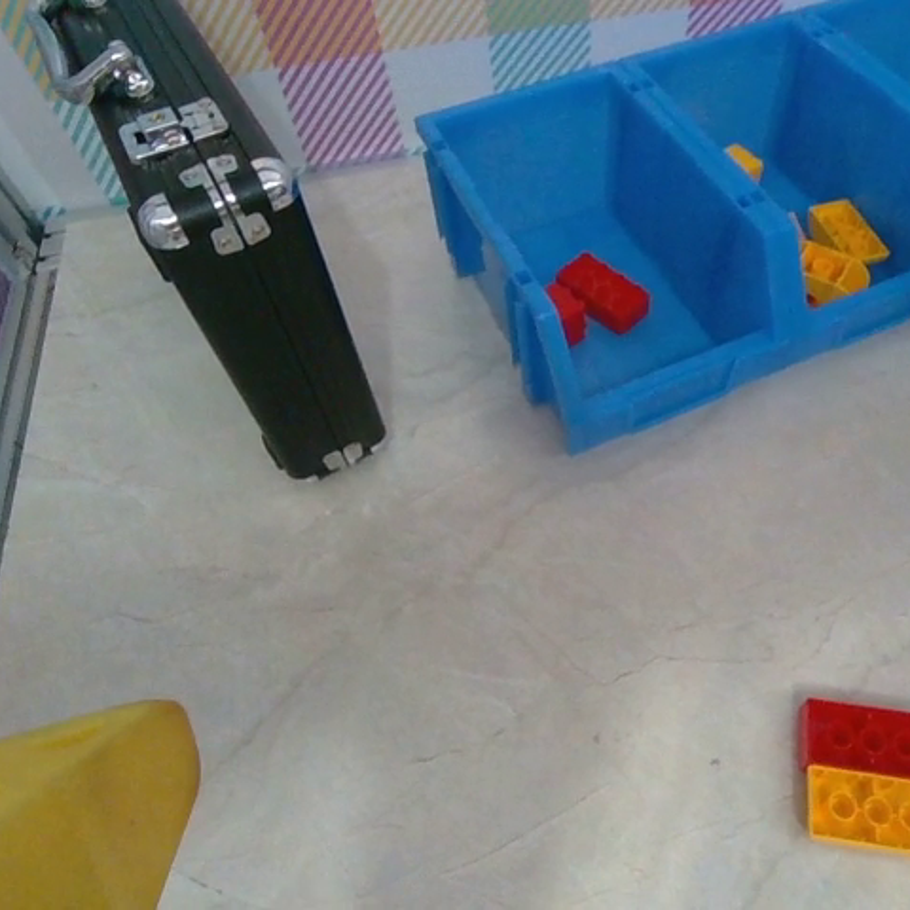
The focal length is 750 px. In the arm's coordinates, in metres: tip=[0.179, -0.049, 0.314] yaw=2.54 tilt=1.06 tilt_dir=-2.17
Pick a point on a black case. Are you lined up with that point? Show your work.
Black case: at (222, 226)
Spot straight below the gripper: (567, 909)
Offset right in the picture ≈ -0.138 m
Offset up in the picture ≈ 0.226 m
Picture right, in the arm's axes = (cos(yaw), sin(yaw)) = (cos(2.54), sin(2.54)) = (-0.824, 0.566)
Picture up, in the arm's axes = (-sin(yaw), cos(yaw)) = (-0.566, -0.824)
Move = offset right * picture right + offset up * picture up = -0.138 * (-0.824, 0.566) + 0.226 * (-0.566, -0.824) = (-0.014, -0.264) m
Target = tip + move = (0.179, -0.049) + (-0.014, -0.264) = (0.165, -0.313) m
Distance to move = sqrt((-0.014)^2 + (-0.264)^2) = 0.264 m
Lined up (within 0.02 m)? 0.264 >= 0.02, so no
